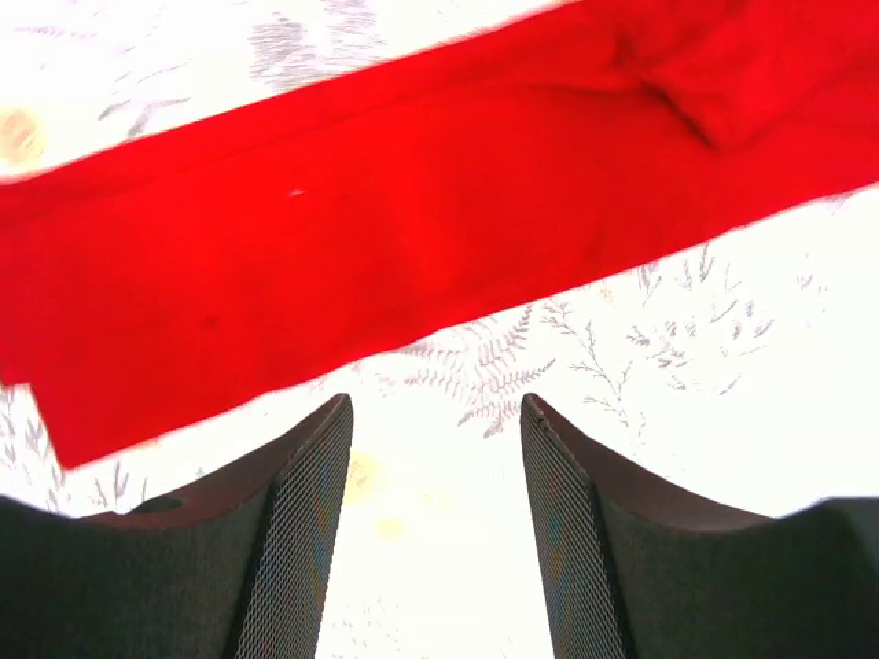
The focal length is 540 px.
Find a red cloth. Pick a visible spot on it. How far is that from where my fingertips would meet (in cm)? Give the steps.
Where the fingertips would meet: pixel (434, 405), depth ≈ 14.9 cm
Red cloth: pixel (209, 264), depth ≈ 32.3 cm
Ahead = object depth - fingertip depth = 32.3 - 14.9 = 17.4 cm
Right of the fingertips ≈ -13.7 cm
Down from the fingertips ≈ -6.2 cm
Total distance = √(ahead² + right² + down²) = √(17.4² + (-13.7)² + (-6.2)²) = 23.0 cm
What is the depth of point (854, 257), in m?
0.36
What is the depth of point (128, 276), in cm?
32.2
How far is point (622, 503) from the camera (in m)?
0.08
